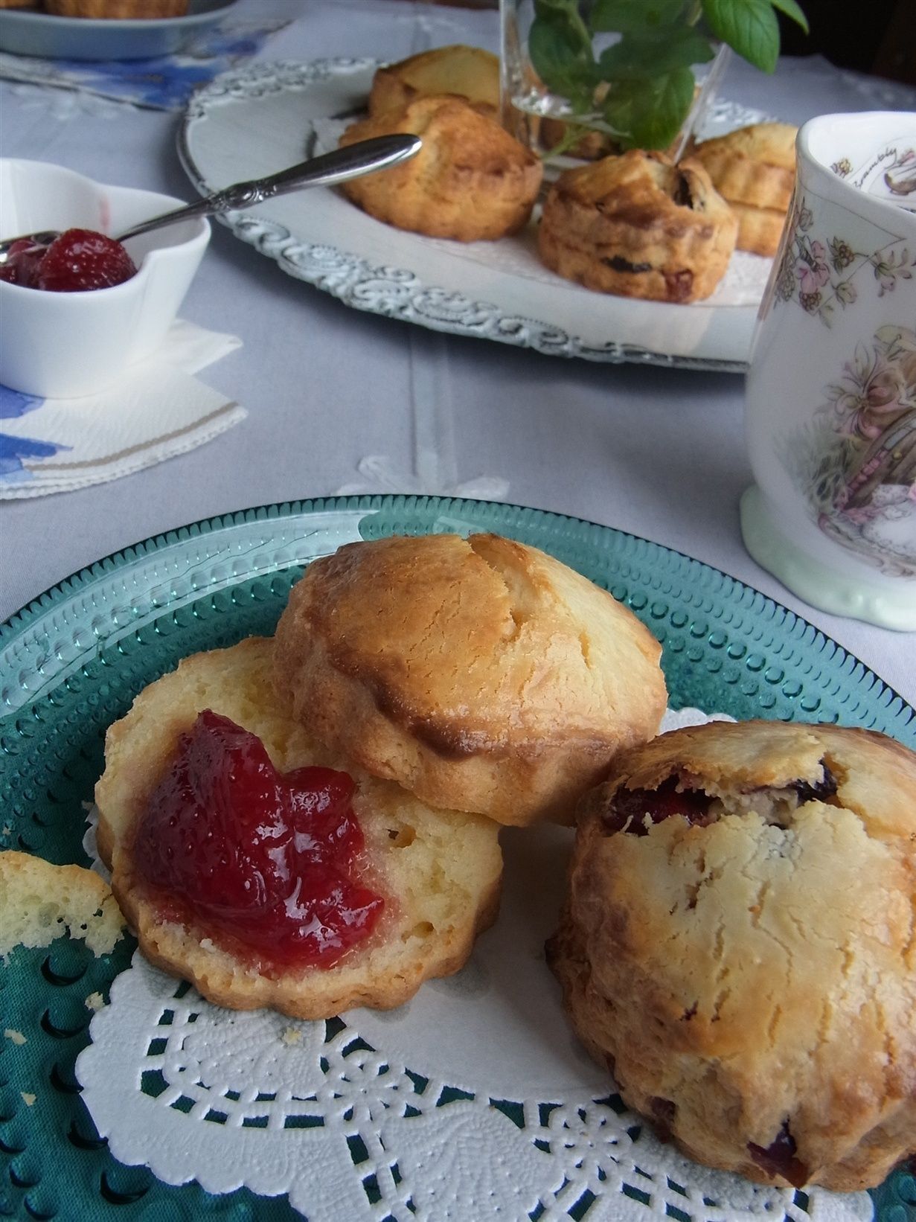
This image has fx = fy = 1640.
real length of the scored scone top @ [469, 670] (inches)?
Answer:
2.5 inches.
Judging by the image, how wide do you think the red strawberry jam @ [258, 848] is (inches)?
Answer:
1.6 inches.
